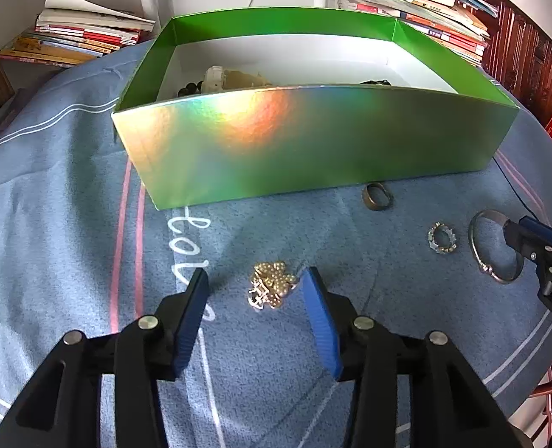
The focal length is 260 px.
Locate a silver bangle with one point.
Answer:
[484,244]

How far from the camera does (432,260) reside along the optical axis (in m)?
0.14

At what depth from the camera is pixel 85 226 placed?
0.14 m

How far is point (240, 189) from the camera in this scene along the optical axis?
0.483 ft

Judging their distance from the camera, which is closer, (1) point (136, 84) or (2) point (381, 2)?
(1) point (136, 84)

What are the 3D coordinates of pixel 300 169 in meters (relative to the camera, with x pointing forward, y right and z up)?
(0.142, 0.014, 0.030)

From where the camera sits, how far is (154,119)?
9.6 cm

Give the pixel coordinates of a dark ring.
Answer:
(378, 196)

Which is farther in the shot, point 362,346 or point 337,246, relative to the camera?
point 337,246

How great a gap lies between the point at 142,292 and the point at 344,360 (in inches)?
4.18

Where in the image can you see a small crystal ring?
(442,238)

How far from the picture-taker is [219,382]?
103 mm

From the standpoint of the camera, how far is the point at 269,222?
151 mm

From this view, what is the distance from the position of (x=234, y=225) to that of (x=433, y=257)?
12.4 centimetres

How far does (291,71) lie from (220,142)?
19.6cm

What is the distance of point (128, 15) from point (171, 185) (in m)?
0.40

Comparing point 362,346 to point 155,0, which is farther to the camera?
point 155,0

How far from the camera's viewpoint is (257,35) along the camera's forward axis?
0.23 metres

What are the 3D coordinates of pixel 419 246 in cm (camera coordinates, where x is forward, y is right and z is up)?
(14.4, 8.9, -1.5)

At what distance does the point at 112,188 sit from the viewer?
6.32 inches

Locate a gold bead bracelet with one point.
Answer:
(270, 284)

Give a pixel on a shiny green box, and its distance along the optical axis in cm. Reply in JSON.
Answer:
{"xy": [297, 142], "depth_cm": 12.4}
